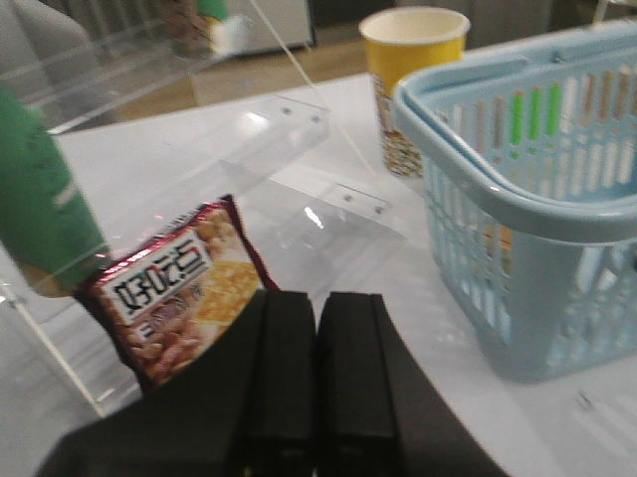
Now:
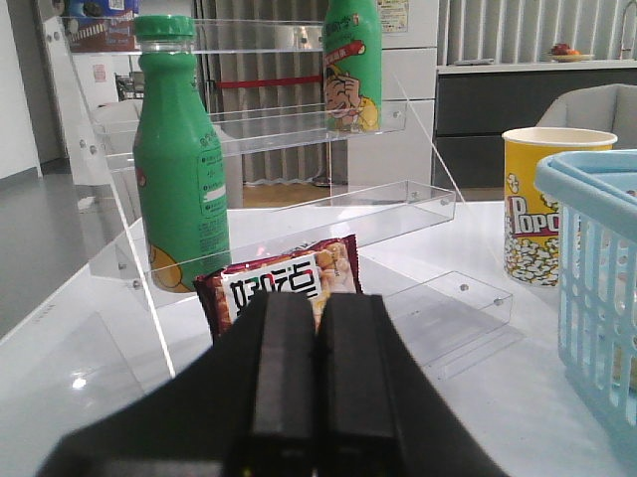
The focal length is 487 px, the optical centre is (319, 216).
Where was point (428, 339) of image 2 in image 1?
[322, 260]
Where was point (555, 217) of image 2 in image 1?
hidden
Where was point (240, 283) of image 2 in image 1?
[123, 284]
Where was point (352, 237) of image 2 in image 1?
[230, 197]
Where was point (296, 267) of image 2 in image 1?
[178, 249]
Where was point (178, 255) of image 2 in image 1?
[50, 265]
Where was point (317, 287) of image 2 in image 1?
[206, 261]
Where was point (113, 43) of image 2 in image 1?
out of view
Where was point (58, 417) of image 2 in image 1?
out of view
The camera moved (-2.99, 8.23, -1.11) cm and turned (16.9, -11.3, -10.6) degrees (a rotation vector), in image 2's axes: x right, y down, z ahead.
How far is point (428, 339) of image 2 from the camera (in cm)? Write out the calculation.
In image 1: (322, 260)
Lens distortion: small
Without the rotation = (322, 260) rotated by (-16.9, 11.3, 10.6) degrees = (400, 425)
Disparity in y = 425 − 339 = 86 px
Pixels from centre = 425 − 216 = 209 px
Depth = (focal length × move down − pixels from centre × move ahead) / disparity = (487 × 8.23 − 209 × (-1.11)) / 86 = (4008.01 − (-231.99)) / 86 = 4240 / 86 = 49.3 cm
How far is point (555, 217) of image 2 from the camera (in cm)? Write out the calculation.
In image 1: hidden, so can't triangulate
Depth ≈ 55.7 cm
